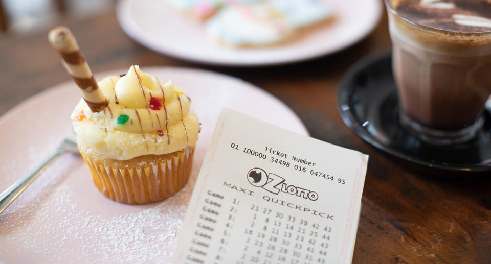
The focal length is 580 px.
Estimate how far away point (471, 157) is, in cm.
39.0
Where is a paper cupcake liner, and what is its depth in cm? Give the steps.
Position in the image: (141, 176)
Opposite edges: (93, 180), (190, 172)
Span in the image = sqrt((190 - 93)^2 + (180 - 172)^2) = 97 px
Real span: about 5.9 cm
Distance from the camera = focal length * real span / span in the image = 580 * 5.9 / 97 = 35.3 cm
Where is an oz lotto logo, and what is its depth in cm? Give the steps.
Position in the image: (277, 184)
Opposite edges: (247, 174), (317, 198)
Span in the image = sqrt((317 - 247)^2 + (198 - 174)^2) = 74 px
Real span: about 3.9 cm
Distance from the camera = focal length * real span / span in the image = 580 * 3.9 / 74 = 30.6 cm
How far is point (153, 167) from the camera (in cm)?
34.9
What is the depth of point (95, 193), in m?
0.364
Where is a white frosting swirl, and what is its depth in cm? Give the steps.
Position in the image: (137, 118)
Opposite edges: (73, 121), (195, 115)
Span in the image = sqrt((195 - 73)^2 + (121 - 115)^2) = 122 px
Real span: about 7.0 cm
Distance from the camera = focal length * real span / span in the image = 580 * 7.0 / 122 = 33.3 cm
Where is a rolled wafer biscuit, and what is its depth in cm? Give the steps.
Position in the image: (77, 67)
Opposite edges: (54, 27), (101, 110)
Span in the image = sqrt((101 - 54)^2 + (110 - 27)^2) = 95 px
Real span: about 4.9 cm
Distance from the camera = focal length * real span / span in the image = 580 * 4.9 / 95 = 29.9 cm
